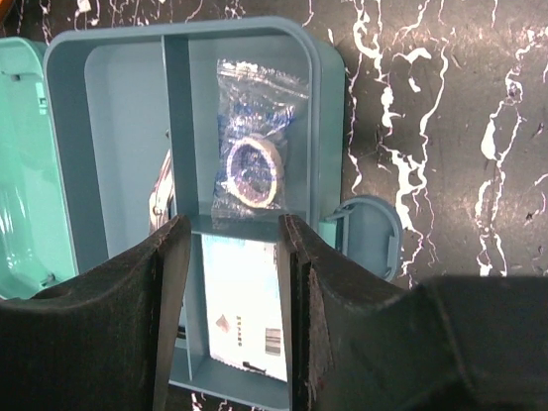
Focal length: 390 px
Would the lid located at (369, 238) remain out ahead of the end effector after it moves 0.03 metres forward? (Y/N) N
